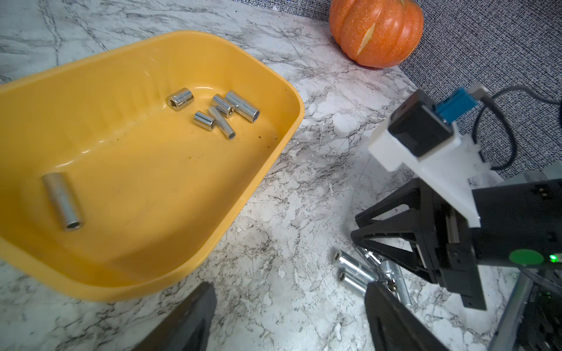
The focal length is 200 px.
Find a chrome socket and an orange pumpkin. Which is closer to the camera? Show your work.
Chrome socket: at (180, 99), depth ≈ 22.0 cm
Orange pumpkin: at (377, 28), depth ≈ 39.2 cm
Compare the depths: 22.0 < 39.2
Closer: chrome socket
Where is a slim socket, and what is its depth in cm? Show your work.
Location: (223, 125)
Edges: (210, 107), (233, 138)
Apparent size = sqrt((233 - 210)^2 + (138 - 107)^2) = 39 px
True size ≈ 4.6 cm
Depth = focal length * true size / apparent size = 200 * 4.6 / 39 = 23.6 cm
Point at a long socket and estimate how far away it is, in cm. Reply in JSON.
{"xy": [61, 195], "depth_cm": 14.3}
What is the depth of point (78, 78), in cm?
14.5
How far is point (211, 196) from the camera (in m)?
0.191
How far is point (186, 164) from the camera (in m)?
0.196
